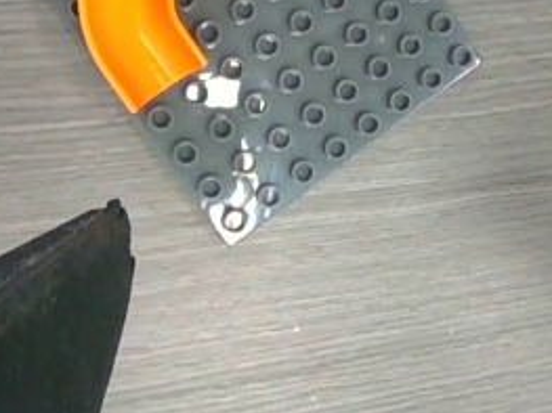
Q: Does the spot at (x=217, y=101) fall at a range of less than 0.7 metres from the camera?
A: yes
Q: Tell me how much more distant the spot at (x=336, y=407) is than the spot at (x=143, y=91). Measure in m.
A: 0.057 metres
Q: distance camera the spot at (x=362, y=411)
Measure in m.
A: 0.386 metres
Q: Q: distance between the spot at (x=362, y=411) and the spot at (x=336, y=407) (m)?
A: 0.011 metres
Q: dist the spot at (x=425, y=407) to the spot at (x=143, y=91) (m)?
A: 0.180 metres
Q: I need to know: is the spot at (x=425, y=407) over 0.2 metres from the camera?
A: yes
